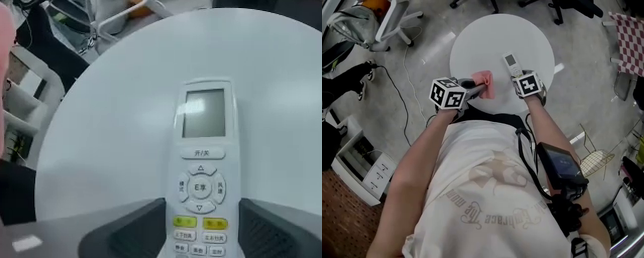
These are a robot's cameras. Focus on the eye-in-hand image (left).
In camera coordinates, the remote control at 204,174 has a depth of 4in.
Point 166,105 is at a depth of 7in.
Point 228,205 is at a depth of 4in.
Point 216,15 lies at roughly 8in from the camera.
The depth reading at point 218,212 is 4in.
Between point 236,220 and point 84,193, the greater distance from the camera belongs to point 84,193.
